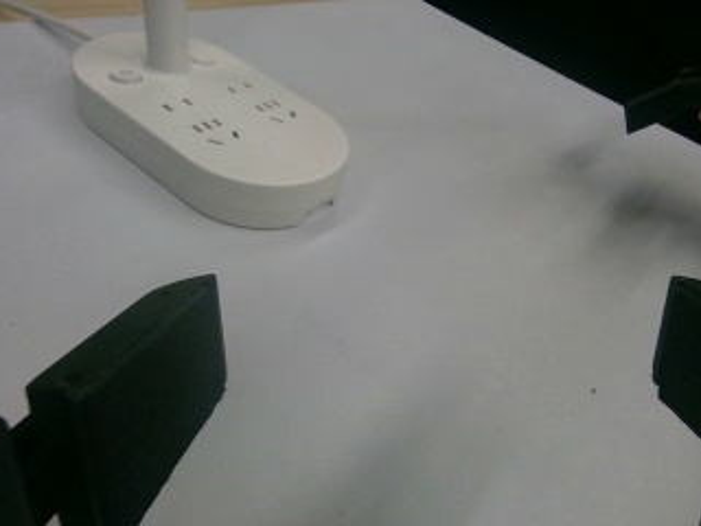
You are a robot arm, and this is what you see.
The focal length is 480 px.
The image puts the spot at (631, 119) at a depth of three hundred thirty-three millimetres.
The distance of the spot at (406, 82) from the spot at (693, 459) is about three hundred fifty-nine millimetres.
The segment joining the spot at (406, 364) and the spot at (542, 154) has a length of two hundred sixty-five millimetres.
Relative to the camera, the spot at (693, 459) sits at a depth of two hundred nine millimetres.
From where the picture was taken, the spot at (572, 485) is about one hundred ninety-one millimetres away.
